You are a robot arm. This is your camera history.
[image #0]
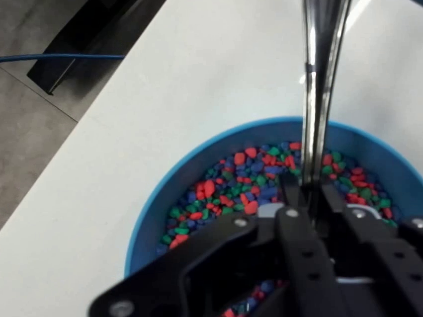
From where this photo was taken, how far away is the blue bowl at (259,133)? 192 millimeters
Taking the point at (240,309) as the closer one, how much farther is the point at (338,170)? 87 millimeters
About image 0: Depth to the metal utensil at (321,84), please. 139 millimeters
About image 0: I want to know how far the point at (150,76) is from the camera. 245 millimeters
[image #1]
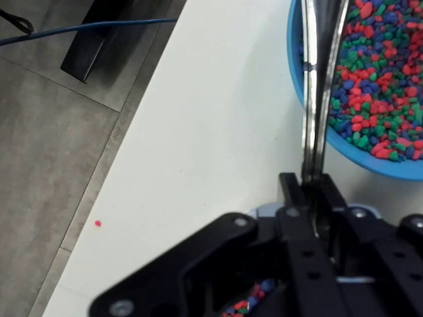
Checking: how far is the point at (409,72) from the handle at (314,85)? 169 millimeters
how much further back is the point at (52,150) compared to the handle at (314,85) 1008 millimeters
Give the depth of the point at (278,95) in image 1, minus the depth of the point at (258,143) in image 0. 79 millimeters
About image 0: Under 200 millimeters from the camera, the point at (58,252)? no
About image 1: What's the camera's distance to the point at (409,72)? 263 millimeters
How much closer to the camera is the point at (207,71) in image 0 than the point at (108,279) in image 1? 51 millimeters
